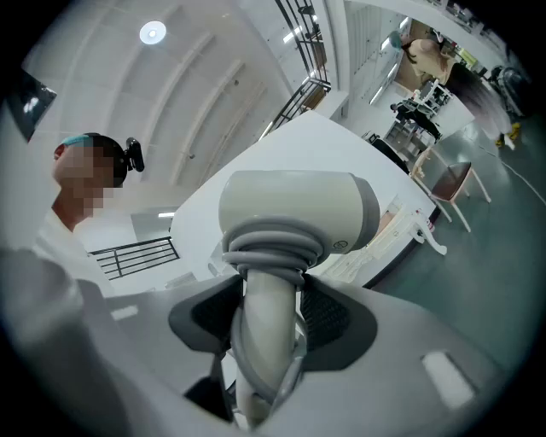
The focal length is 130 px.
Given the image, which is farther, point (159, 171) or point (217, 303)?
point (159, 171)

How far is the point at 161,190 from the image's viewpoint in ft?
13.37

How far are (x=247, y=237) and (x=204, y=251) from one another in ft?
9.57

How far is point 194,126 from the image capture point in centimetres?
373.9

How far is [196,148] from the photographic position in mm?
4279

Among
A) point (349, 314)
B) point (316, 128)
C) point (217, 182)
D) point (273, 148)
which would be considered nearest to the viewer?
point (349, 314)

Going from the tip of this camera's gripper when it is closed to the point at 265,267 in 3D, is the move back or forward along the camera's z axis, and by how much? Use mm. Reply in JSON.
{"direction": "back", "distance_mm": 28}

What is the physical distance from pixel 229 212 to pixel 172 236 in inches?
167.32

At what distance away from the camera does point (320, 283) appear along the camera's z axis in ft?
0.24

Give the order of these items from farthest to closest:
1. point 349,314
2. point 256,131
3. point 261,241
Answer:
point 256,131 → point 261,241 → point 349,314

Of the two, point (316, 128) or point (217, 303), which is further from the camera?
point (316, 128)

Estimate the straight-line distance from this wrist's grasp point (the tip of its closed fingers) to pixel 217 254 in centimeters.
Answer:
218.4

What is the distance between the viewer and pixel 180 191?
15.641 ft

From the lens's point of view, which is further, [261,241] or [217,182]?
[217,182]

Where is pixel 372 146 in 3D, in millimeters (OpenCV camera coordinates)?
(1150, -801, 1171)

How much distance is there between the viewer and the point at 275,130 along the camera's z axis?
1.65m

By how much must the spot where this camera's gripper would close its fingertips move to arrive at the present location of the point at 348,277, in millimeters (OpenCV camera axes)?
(670, 494, 869)

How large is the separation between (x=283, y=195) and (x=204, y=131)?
18.858ft

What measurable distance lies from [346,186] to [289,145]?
1745 millimetres

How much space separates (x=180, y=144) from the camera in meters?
3.88

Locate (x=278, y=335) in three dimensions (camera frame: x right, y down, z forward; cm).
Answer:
(0.4, 7.6, 6.4)

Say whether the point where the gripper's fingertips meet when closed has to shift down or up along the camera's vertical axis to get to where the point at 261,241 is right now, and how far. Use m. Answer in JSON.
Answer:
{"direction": "up", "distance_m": 0.037}

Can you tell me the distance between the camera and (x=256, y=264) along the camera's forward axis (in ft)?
0.26

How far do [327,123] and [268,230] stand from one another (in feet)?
6.14

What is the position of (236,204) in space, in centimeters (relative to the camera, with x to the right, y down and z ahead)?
(-2.4, -0.7, 8.4)

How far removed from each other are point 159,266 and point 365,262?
4.24 meters

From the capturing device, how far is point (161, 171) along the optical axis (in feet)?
12.69
